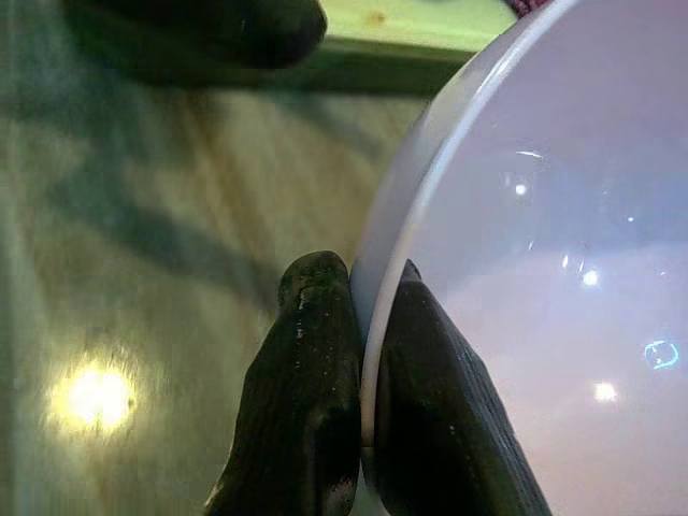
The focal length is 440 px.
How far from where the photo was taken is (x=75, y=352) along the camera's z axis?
0.13 m

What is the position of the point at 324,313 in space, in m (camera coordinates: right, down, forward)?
(-0.003, 0.010, 0.069)

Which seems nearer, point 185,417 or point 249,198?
point 185,417

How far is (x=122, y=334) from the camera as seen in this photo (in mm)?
132

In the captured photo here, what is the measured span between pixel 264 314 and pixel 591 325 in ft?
0.36

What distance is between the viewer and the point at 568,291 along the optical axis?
145 millimetres

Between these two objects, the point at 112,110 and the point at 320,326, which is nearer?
the point at 320,326

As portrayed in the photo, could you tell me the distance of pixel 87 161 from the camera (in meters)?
0.15

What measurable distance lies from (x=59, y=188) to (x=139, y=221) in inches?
1.14

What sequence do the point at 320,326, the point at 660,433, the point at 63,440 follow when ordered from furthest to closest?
the point at 660,433 → the point at 63,440 → the point at 320,326

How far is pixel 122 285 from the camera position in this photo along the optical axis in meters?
0.14

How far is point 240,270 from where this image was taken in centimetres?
15.2

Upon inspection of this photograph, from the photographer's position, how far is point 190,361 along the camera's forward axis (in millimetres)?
133

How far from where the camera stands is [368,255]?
77 millimetres

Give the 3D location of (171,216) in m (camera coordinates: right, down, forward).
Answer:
(-0.062, -0.013, 0.154)

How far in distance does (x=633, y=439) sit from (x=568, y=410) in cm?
2.4

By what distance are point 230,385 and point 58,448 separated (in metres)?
0.05

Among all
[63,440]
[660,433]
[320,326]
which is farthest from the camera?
[660,433]

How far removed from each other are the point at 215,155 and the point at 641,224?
0.15m

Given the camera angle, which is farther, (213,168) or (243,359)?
(213,168)

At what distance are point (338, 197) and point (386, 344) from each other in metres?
0.12

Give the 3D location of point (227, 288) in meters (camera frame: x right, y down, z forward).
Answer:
(-0.040, 0.012, 0.147)

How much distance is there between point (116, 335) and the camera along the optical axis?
131 millimetres
